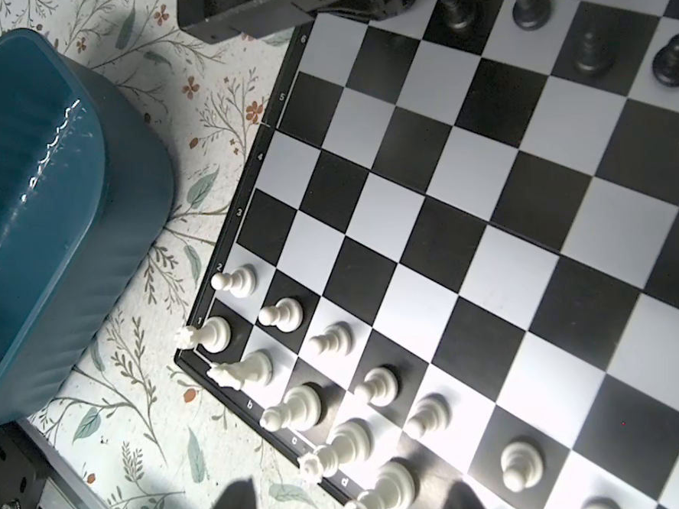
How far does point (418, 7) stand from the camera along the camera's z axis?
244mm

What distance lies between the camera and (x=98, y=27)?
0.388 metres

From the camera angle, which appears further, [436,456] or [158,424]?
[158,424]

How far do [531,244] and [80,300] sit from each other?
25.9cm

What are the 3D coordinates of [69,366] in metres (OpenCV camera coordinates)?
(-0.184, 0.070, 0.364)

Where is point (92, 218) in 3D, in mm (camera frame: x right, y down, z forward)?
(-131, -19, 277)

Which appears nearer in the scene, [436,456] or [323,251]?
[436,456]

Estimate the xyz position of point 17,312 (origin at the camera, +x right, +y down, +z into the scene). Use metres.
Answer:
(-0.250, 0.041, 0.411)

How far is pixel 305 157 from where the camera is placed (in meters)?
0.272

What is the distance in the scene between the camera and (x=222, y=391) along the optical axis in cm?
28.9

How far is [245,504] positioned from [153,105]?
0.318m

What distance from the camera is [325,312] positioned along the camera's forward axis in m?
0.262

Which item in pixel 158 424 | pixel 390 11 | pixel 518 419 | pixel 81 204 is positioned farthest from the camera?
pixel 81 204

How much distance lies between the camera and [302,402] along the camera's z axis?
253mm

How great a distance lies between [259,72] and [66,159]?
18.2 cm

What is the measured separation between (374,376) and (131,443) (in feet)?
0.642

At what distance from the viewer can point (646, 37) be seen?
0.641 ft

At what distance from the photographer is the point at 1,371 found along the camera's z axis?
0.307 meters

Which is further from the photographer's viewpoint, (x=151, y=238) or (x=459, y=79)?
(x=151, y=238)

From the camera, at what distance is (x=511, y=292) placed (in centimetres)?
21.8

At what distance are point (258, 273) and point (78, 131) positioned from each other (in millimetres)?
209

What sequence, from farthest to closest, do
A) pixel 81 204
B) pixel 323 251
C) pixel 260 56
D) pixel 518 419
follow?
pixel 81 204
pixel 260 56
pixel 323 251
pixel 518 419

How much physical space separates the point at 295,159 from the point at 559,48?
5.42 inches
